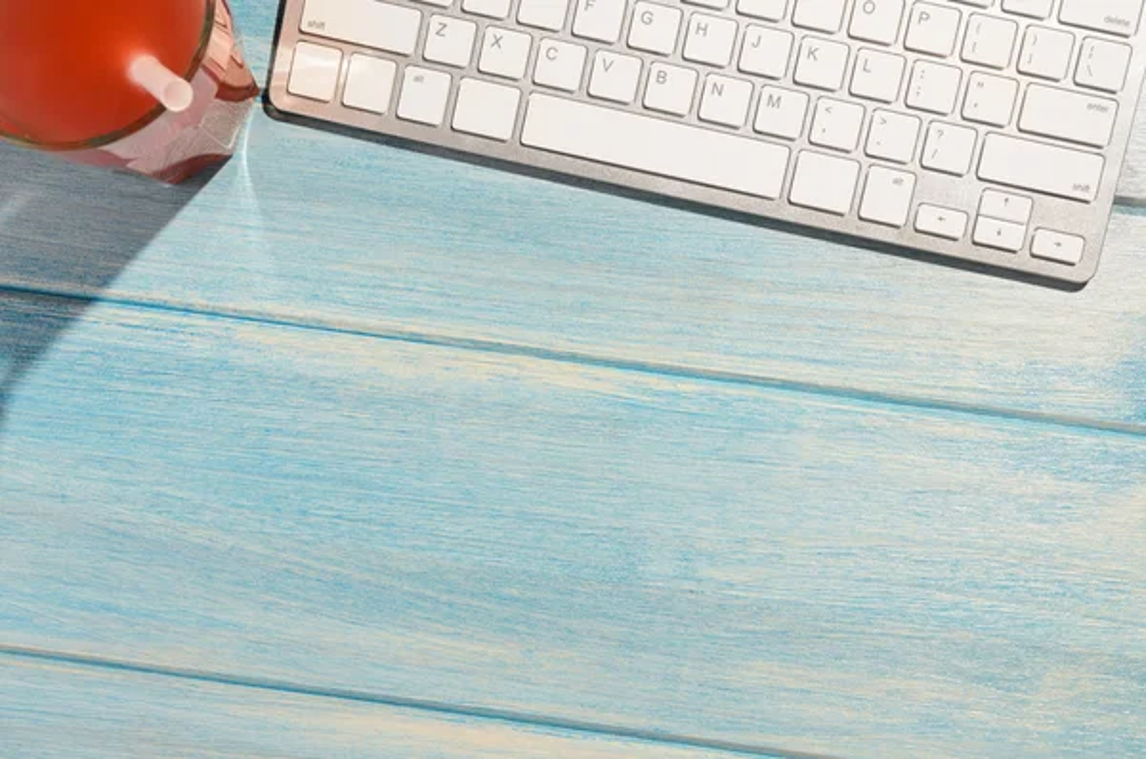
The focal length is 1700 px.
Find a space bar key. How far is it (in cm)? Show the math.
Pixel: (654, 146)
Endpoints: (526, 117), (784, 174)
Size in pixels = sqrt((784 - 526)^2 + (174 - 117)^2) = 264 px
Physical size: about 9.1 cm
Depth = focal length * physical size / size in pixels = 1700 * 9.1 / 264 = 58.6 cm
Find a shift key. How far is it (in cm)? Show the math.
Pixel: (1041, 167)
Endpoints: (982, 155), (1101, 180)
Size in pixels = sqrt((1101 - 982)^2 + (180 - 155)^2) = 122 px
Physical size: about 4.2 cm
Depth = focal length * physical size / size in pixels = 1700 * 4.2 / 122 = 58.5 cm
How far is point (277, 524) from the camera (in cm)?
60.5
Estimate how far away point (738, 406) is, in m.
0.603
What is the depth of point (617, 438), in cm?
60.4
